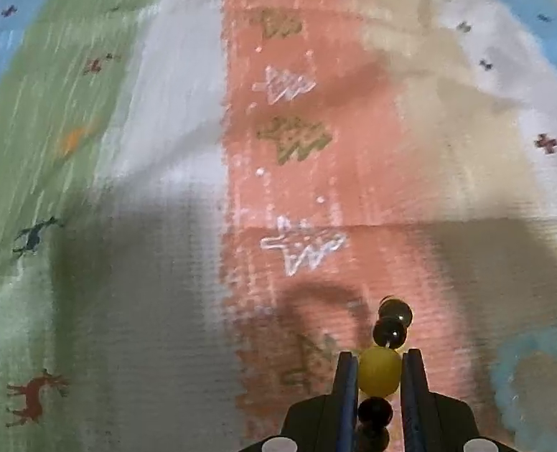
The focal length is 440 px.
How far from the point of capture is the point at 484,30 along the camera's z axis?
38.1cm

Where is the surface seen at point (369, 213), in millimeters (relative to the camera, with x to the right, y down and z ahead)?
(51, -7, 244)

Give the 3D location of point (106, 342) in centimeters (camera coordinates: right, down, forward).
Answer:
(-8.3, 5.2, 19.1)

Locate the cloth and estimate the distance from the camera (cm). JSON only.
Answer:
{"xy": [141, 188], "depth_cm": 22.7}

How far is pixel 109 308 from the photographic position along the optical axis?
200mm

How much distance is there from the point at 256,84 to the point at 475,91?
174 mm

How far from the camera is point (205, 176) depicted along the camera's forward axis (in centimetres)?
23.2

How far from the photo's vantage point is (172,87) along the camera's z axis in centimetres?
28.9

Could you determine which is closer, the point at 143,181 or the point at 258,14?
the point at 143,181

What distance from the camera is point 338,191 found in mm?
250

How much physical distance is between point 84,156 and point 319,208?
14.6 cm

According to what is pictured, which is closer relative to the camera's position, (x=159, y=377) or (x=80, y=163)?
(x=159, y=377)

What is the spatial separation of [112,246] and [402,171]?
0.565 ft

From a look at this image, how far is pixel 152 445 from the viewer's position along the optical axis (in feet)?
0.548

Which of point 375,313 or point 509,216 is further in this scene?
point 509,216

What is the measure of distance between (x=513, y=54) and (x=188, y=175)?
1.087 ft

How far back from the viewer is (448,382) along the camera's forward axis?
0.187m

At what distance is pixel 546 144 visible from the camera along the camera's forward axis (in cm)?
28.3
